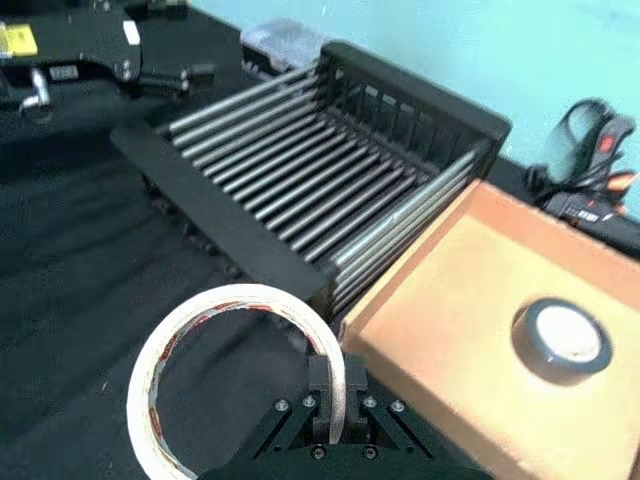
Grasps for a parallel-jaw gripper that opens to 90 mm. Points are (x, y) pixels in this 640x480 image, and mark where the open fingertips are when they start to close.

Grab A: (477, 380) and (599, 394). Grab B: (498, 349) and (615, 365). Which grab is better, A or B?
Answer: B

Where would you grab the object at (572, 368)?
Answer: [[508, 306], [604, 391]]

